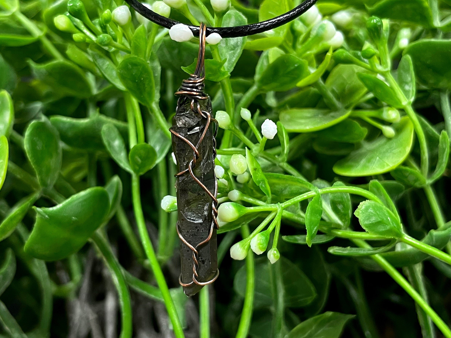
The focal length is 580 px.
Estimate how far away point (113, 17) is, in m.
0.13
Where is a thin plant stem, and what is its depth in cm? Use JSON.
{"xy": [242, 324], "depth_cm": 13.8}
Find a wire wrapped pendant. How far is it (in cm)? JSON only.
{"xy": [195, 178], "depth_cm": 11.8}
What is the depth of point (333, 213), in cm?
13.4
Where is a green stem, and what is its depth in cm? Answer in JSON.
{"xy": [162, 284], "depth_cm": 13.7}
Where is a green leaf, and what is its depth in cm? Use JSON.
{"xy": [67, 225], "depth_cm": 13.3}
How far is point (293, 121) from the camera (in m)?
0.14
